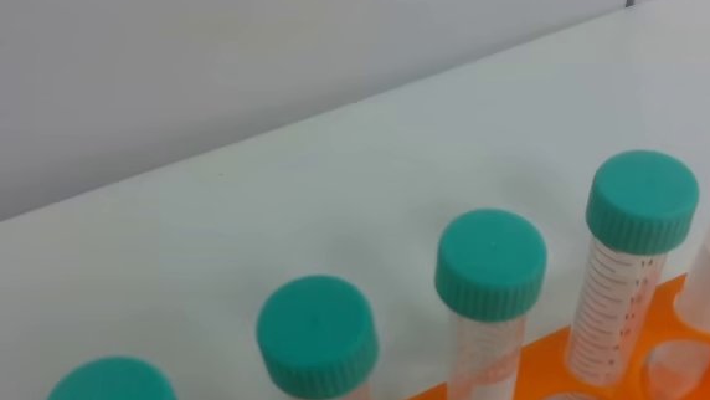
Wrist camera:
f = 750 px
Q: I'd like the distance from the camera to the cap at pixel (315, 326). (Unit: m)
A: It's about 0.126 meters away.
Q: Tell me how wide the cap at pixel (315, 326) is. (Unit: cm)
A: Just about 1.9 centimeters.
